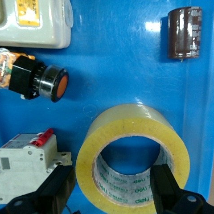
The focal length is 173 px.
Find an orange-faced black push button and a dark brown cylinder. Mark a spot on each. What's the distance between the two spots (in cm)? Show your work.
Orange-faced black push button: pixel (41, 83), depth ≈ 15.4 cm
Dark brown cylinder: pixel (184, 32), depth ≈ 15.1 cm
Offset across the image ≈ 13.4 cm
Depth offset = 15.4 - 15.1 = 0.3 cm
Straight-line distance = √(offset across the image² + depth offset²) = √(13.4² + 0.3²) = 13.4 cm
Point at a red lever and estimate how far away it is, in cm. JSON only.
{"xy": [45, 137], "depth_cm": 18.2}
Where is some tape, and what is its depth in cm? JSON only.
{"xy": [132, 156], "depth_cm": 21.4}
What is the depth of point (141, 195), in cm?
19.1
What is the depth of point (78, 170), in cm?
16.0
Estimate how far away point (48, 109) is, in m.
0.192
